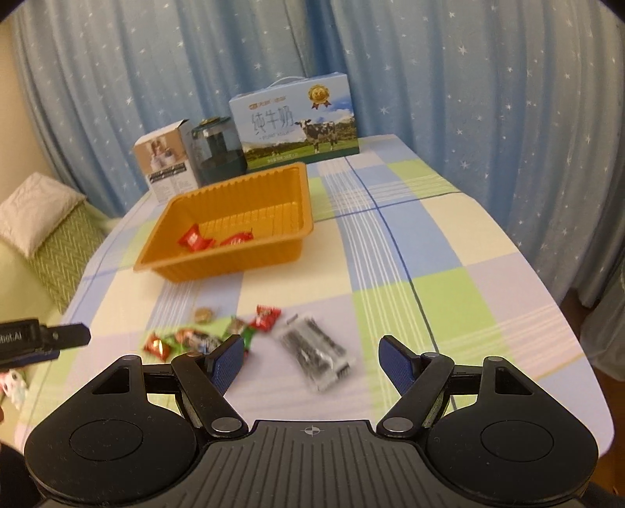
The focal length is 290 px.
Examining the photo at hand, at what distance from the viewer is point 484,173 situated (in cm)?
79.0

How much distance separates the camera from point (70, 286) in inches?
38.58

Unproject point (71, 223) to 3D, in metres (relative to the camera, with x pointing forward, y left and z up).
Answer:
(1.002, 1.116, 0.219)

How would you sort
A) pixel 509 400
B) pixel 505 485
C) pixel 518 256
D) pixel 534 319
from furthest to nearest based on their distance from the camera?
1. pixel 518 256
2. pixel 534 319
3. pixel 509 400
4. pixel 505 485

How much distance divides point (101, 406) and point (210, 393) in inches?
1.20

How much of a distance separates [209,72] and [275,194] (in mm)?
629

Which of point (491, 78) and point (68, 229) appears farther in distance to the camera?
point (68, 229)

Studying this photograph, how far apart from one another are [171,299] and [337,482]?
430mm

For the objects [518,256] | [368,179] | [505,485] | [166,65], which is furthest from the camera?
[166,65]

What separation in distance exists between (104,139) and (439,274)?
146.5 cm

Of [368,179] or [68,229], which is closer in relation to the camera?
[368,179]

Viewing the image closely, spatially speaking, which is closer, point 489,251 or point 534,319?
point 534,319

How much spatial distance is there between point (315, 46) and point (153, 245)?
0.700 meters

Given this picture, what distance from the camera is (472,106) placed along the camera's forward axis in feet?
2.200

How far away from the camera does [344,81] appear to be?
56.6 cm

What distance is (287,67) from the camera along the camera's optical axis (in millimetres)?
667

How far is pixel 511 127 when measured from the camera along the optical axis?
0.700 metres

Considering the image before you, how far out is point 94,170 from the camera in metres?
1.150

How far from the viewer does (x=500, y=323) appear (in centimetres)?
26.9

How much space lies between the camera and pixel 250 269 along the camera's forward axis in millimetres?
420

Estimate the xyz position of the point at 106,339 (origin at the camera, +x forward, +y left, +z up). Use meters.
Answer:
(0.370, 0.324, -0.109)

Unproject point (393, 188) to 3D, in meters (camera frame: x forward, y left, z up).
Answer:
(0.518, -0.153, 0.153)

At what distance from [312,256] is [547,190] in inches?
38.64
